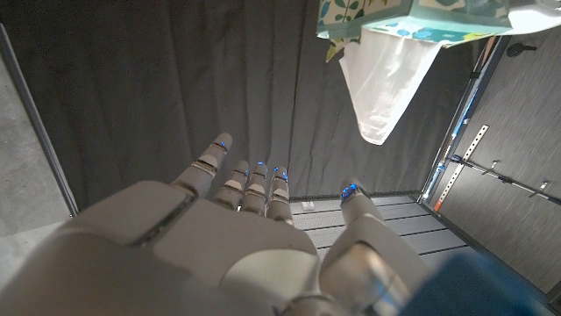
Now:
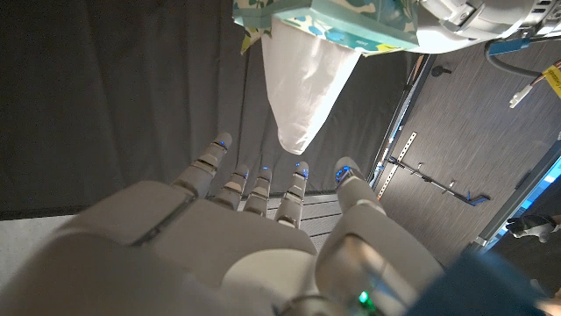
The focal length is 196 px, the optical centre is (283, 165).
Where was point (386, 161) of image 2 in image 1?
[448, 160]
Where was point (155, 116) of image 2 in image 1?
[220, 128]
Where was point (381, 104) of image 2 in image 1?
[442, 97]
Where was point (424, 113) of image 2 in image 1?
[498, 102]
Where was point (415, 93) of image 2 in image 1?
[485, 79]
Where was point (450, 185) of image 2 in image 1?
[542, 187]
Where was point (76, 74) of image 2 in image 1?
[165, 99]
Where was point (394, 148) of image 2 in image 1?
[457, 145]
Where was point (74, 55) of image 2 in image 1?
[165, 85]
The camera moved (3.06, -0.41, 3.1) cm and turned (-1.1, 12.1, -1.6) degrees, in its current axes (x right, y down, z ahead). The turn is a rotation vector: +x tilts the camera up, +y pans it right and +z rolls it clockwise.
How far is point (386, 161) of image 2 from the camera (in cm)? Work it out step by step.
Same point in image 1: (448, 160)
Lens distortion: small
Corrected for the turn = (448, 160) rotated by (1.1, -12.1, 1.6) degrees = (387, 161)
Shift in x = 387 − 386 = 1 px, too small to triangulate
Estimated depth ≈ 221.1 cm
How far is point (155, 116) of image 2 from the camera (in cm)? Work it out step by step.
Same point in image 1: (220, 128)
Lens distortion: small
Corrected for the turn = (220, 128) rotated by (1.1, -12.1, 1.6) degrees = (171, 118)
Shift in x = 171 − 155 = 16 px
Pixels from centre = 171 − 283 = -112 px
Depth = (focal length × move right − pixels from centre × move ahead) ÷ shift = (196 × 3.06 − (-112) × 3.1) ÷ 16 = (599.76 − (-347.2)) ÷ 16 = 946.96 ÷ 16 = 59.2 cm
